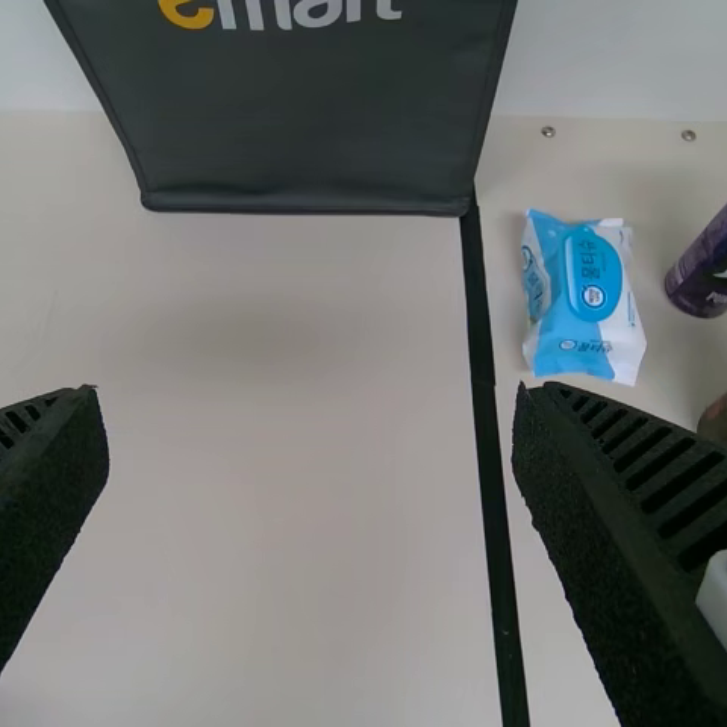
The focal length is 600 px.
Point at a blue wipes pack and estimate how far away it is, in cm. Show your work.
Pixel: (585, 321)
Endpoints: (582, 224), (585, 374)
Span in the image = √((585 - 582)² + (374 - 224)²) = 150 px
True span ≈ 11.9 cm
Depth = focal length × true span / span in the image = 600 × 11.9 / 150 = 47.6 cm
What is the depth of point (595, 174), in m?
0.567
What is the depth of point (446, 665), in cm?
38.9
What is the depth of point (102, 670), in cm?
38.4
